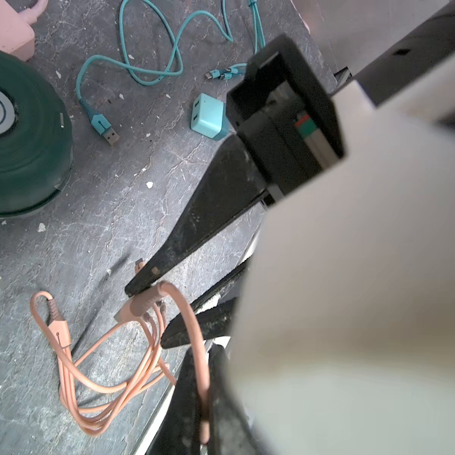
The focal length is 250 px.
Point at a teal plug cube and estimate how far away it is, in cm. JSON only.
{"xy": [210, 122], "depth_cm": 31.4}
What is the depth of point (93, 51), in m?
0.274
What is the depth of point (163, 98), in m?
0.312
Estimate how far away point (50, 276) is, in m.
0.230
